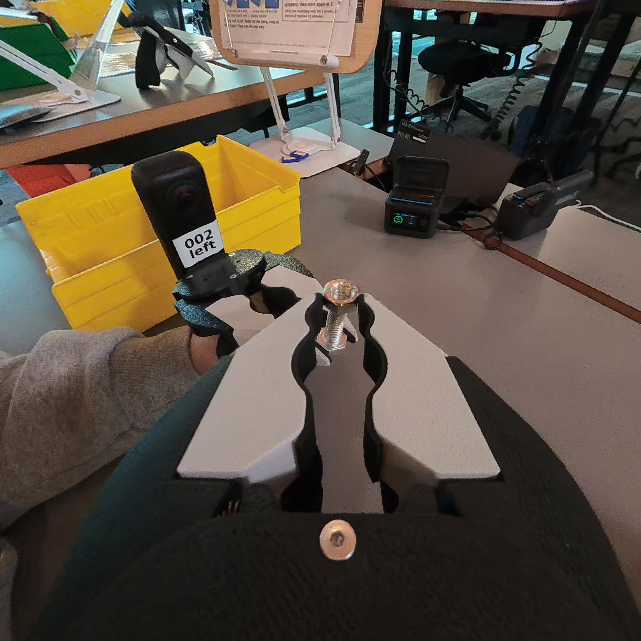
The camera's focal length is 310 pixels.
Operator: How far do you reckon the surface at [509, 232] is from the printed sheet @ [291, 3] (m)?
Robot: Roughly 0.506 m.
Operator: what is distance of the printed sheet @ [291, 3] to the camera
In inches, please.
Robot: Roughly 20.3 in.
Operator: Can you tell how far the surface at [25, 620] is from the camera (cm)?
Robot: Roughly 22.6 cm.
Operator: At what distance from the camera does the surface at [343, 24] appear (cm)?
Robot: Roughly 48.7 cm.
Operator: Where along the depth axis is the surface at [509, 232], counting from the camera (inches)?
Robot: Roughly 16.9 in.
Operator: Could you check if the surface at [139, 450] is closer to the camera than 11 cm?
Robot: Yes.
